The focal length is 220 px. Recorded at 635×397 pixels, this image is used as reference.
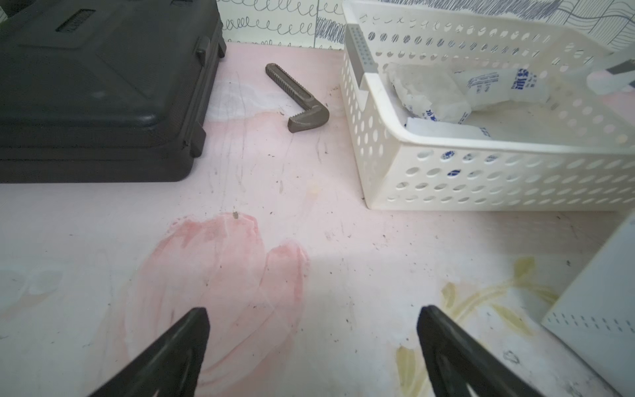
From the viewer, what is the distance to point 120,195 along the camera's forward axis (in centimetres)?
17.4

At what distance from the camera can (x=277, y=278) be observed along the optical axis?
0.152m

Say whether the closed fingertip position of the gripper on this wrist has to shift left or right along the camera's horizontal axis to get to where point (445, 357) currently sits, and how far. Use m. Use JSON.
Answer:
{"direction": "right", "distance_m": 0.047}

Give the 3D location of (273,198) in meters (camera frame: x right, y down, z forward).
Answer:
(-0.033, 0.004, 0.186)

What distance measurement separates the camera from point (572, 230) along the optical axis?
0.203 m

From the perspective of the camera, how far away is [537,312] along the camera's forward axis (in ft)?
0.520

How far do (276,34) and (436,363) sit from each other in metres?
0.426

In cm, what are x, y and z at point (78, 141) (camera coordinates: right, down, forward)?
(-14.4, -3.0, 13.7)

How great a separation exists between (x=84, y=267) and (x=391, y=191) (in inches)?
8.36

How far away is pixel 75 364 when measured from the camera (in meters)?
0.117

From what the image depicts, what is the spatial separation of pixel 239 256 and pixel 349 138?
0.153 metres

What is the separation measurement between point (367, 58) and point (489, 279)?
181 mm

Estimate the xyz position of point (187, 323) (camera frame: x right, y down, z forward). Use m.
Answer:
(-0.047, 0.045, 0.083)

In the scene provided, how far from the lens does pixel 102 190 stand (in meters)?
0.175

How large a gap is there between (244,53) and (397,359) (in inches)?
14.26

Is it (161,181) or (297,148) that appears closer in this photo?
(161,181)

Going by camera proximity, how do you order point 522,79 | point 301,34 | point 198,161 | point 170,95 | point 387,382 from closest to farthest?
point 387,382
point 170,95
point 198,161
point 522,79
point 301,34

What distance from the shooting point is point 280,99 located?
26.3cm

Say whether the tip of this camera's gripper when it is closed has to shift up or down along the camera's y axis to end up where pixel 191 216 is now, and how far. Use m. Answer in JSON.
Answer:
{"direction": "up", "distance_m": 0.034}

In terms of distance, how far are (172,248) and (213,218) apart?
1.25 inches

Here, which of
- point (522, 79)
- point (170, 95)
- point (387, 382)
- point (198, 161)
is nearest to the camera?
point (387, 382)

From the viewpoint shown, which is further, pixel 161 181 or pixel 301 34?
pixel 301 34

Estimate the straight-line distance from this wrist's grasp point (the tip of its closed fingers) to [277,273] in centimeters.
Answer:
6.3

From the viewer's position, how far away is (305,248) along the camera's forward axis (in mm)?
165

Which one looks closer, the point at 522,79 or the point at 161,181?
the point at 161,181

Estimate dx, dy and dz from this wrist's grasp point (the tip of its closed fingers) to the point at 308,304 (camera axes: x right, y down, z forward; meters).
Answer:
(-0.003, 0.017, 0.049)

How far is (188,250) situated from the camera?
15.6 cm
